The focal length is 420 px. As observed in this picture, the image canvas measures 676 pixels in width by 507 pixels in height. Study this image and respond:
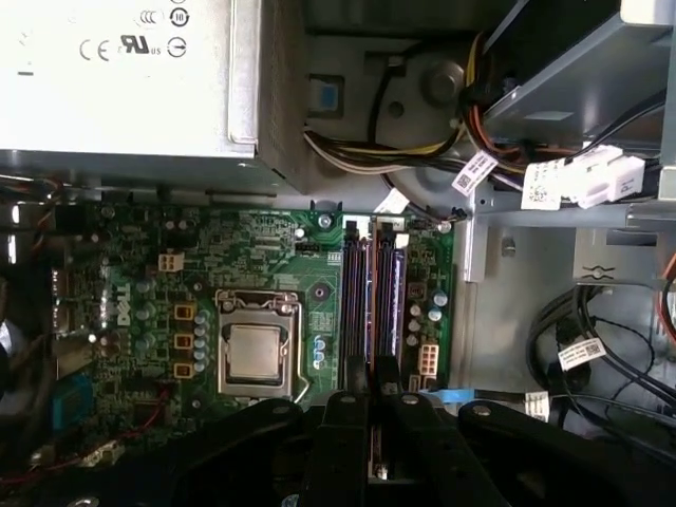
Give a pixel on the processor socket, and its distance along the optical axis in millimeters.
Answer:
(256, 354), 254 millimeters

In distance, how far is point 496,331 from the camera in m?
0.275

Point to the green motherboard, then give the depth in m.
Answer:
(138, 265), 0.255 m

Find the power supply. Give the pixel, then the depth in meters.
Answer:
(117, 74), 0.107 meters

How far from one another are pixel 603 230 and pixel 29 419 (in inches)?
11.69

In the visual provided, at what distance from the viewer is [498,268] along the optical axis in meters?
0.271

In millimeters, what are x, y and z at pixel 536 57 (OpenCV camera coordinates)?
(73, -74, 153)

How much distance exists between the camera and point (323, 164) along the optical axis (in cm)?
25.8

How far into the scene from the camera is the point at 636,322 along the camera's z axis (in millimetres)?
269

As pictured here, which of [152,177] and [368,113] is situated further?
[368,113]

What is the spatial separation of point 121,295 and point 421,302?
0.184 m

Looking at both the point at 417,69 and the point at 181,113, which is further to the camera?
the point at 417,69

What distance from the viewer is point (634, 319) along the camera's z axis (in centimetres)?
26.9

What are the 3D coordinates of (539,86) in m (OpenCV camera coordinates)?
(0.074, -0.063, 0.153)

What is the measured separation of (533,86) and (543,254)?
0.472 ft

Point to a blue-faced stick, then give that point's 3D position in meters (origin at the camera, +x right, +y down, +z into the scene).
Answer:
[393, 297], at (0.032, 0.023, 0.247)

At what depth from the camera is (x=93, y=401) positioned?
0.263m

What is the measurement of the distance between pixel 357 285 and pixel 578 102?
0.143m

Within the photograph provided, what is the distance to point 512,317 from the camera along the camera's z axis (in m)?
0.274

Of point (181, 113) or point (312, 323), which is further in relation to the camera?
point (312, 323)

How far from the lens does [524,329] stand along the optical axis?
0.901 ft
